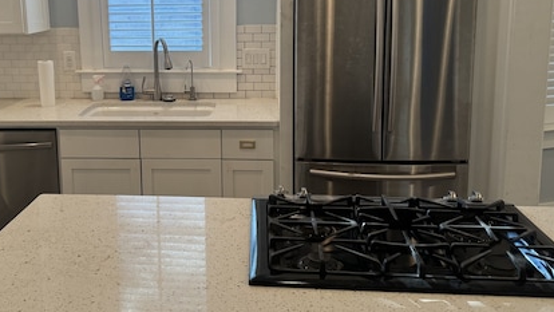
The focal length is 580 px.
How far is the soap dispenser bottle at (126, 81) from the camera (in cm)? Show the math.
Edges: (127, 65), (127, 101)
Real size ≈ 21.3 cm
Size in the image = 101 - 65 = 36 px
Distance from the camera = focal length × real size / size in the image = 580 × 21.3 / 36 = 343.2 cm
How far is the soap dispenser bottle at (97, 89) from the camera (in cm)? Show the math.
Edges: (97, 74), (97, 101)
Real size ≈ 16.1 cm
Size in the image = 101 - 74 = 27 px
Distance from the camera = focal length × real size / size in the image = 580 × 16.1 / 27 = 345.9 cm
